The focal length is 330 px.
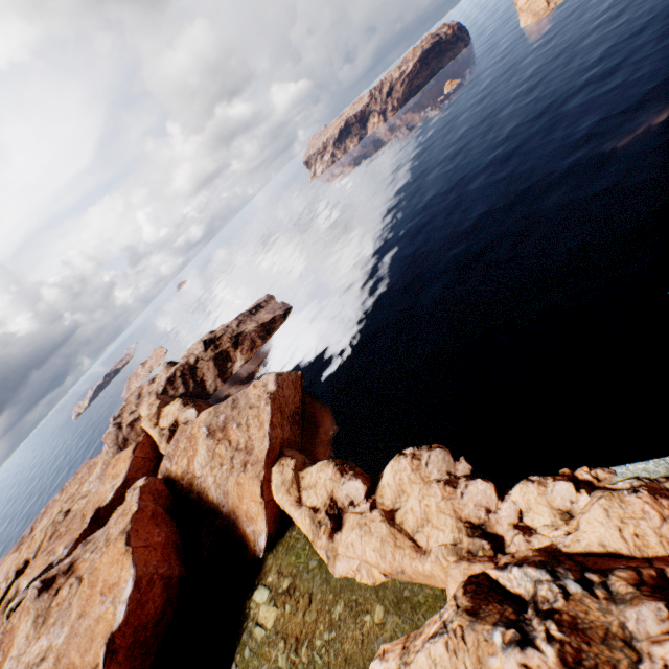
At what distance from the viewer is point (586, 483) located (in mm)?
22719

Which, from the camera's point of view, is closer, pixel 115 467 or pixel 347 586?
pixel 347 586

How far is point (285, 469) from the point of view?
3769 centimetres

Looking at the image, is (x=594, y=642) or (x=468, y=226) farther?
(x=468, y=226)

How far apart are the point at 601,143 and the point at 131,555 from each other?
251 ft

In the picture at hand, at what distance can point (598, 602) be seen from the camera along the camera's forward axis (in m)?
14.2

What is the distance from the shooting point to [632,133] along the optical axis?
142 feet

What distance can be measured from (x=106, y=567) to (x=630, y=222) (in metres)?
65.7

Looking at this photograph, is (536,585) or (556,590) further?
(536,585)

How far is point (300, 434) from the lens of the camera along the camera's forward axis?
46.8 m

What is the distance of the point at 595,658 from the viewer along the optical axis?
1259cm

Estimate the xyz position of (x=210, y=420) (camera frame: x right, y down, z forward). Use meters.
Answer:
(-18.57, 12.93, 50.16)

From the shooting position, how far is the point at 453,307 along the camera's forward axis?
44094mm

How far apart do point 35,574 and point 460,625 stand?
63565 mm

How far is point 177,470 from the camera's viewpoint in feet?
175

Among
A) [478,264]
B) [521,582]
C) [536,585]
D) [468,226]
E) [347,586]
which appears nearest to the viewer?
[536,585]

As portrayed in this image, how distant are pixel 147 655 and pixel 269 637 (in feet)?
43.4

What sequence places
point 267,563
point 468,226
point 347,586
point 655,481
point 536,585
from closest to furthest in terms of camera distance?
point 536,585
point 655,481
point 347,586
point 267,563
point 468,226

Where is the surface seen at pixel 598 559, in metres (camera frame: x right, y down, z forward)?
(13.36, 11.41, 16.94)

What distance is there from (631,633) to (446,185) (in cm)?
7252

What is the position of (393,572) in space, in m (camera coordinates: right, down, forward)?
(4.35, 17.53, 24.66)

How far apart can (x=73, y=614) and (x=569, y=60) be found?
122 meters

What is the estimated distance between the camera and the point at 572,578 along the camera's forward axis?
1527 centimetres
